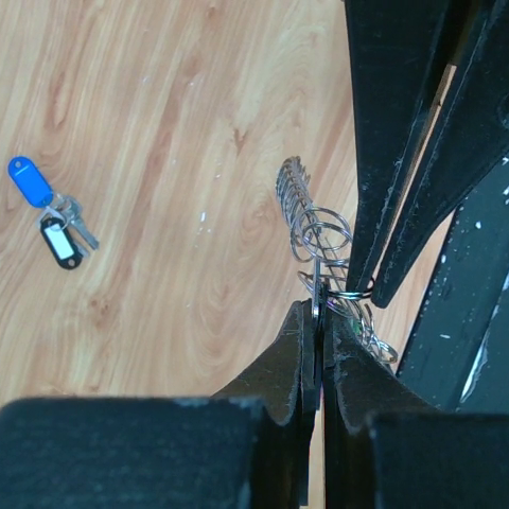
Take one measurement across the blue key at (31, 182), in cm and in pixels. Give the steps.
True span ~ 5.0 cm
Opposite edges: (14, 158), (47, 205)
Span in pixels = sqrt((47 - 14)**2 + (205 - 158)**2) = 57 px
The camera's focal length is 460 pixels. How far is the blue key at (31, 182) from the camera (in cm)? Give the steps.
Depth = focal length * true span / span in pixels = 460 * 5.0 / 57 = 40.4 cm
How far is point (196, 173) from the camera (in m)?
0.404
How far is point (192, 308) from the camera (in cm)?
41.3
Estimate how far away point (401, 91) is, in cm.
9.5
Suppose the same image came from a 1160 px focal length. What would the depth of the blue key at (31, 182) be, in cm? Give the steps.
Depth = focal length * true span / span in pixels = 1160 * 5.0 / 57 = 101.8 cm
